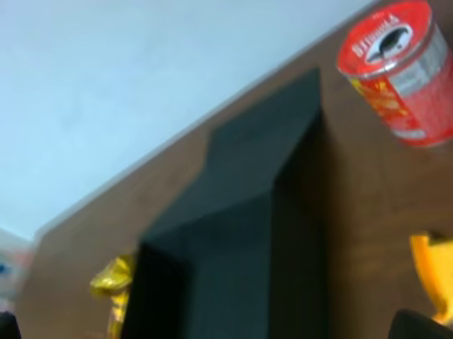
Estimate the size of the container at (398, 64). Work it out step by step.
Actual size ≈ 11.6 cm
Edges: (372, 14), (437, 143)
Apparent size = √((437 − 372)² + (143 − 14)²) = 144 px
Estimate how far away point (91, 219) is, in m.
0.770
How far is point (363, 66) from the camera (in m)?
0.281
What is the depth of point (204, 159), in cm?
56.4
